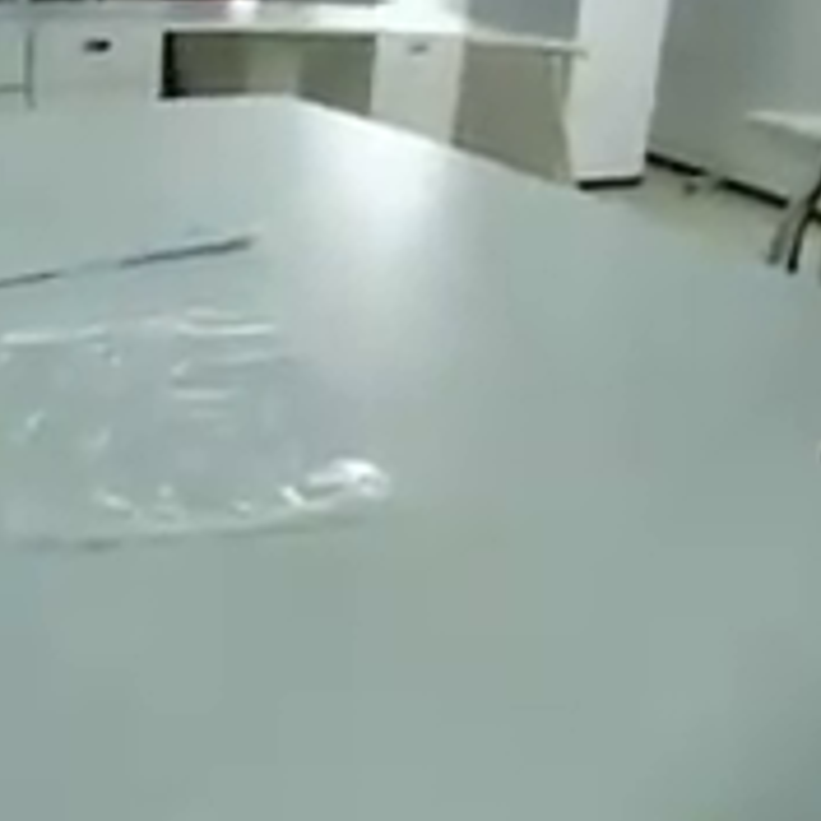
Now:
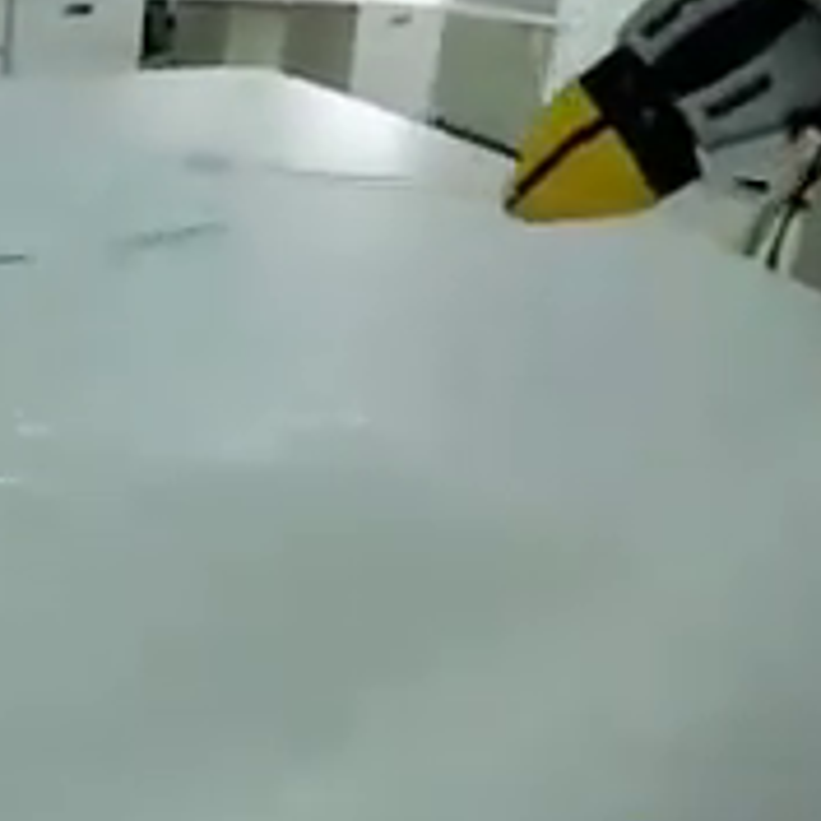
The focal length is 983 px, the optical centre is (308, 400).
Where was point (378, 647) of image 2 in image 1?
[402, 650]
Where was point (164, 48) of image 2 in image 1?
[184, 81]
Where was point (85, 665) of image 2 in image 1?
[105, 673]
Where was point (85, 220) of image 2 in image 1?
[106, 246]
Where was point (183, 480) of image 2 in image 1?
[204, 492]
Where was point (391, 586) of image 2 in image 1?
[415, 591]
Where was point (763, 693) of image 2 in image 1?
[795, 688]
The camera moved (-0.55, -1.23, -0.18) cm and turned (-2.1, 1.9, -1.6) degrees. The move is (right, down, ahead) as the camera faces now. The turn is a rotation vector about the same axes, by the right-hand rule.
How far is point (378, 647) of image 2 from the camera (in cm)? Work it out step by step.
Same point in image 1: (402, 650)
Lens distortion: small
Corrected for the turn = (402, 650) rotated by (2.1, -1.9, 1.6) degrees = (362, 613)
Disparity in y = 613 - 647 = -34 px
Pixels from centre = 613 - 400 = 213 px
Depth = (focal length * move down - pixels from centre * move ahead) / disparity = (983 * (-1.23) - 213 * (-0.18)) / (-34) = (-1209.09 - (-38.34)) / (-34) = -1170.75 / (-34) = 34.4 cm
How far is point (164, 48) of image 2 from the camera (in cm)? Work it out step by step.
Same point in image 1: (184, 81)
Lens distortion: too large to triangulate
Depth: about 388.7 cm
